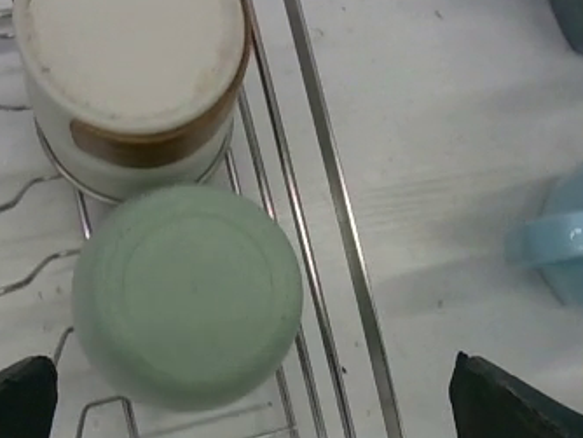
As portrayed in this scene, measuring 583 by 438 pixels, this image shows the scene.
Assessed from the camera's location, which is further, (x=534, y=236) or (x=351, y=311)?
(x=351, y=311)

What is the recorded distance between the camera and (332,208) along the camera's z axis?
312 millimetres

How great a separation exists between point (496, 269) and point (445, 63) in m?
0.101

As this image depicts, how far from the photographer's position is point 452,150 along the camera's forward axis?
1.070ft

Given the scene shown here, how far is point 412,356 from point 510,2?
0.589ft

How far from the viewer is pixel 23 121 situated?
11.76 inches

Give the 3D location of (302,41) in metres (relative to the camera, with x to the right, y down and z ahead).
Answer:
(0.005, -0.081, 0.324)

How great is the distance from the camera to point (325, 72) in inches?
12.72

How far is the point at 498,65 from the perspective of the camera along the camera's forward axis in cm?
33.8

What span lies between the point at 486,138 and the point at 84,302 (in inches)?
8.84

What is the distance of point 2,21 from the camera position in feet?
1.002

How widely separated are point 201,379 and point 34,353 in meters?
0.148

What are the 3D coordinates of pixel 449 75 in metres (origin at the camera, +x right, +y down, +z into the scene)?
(0.075, -0.067, 0.333)

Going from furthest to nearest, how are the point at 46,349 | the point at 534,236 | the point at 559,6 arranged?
the point at 559,6
the point at 46,349
the point at 534,236

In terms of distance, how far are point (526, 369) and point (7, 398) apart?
0.252 metres

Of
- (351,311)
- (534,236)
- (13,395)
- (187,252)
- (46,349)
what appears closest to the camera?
(13,395)

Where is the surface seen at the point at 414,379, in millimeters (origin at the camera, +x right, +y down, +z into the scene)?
(56, 73, 303)

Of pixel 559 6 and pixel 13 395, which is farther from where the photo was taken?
pixel 559 6

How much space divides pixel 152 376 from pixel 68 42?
95 mm

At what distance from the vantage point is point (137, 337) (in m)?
0.162

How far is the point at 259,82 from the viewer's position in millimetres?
318

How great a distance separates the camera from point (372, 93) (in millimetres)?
325

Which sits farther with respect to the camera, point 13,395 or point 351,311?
point 351,311
